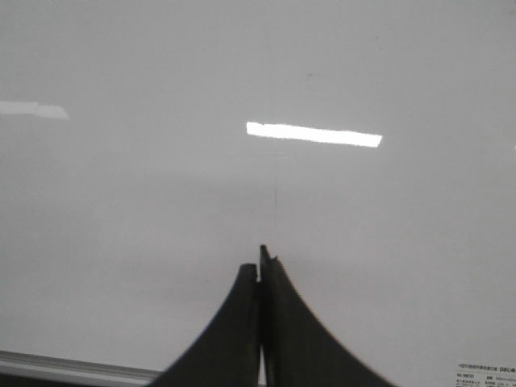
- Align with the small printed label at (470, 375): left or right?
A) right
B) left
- A
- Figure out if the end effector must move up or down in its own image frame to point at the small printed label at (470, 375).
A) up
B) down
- B
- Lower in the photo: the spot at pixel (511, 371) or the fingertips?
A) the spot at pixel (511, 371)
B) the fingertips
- A
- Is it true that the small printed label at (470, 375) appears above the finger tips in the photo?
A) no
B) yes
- A
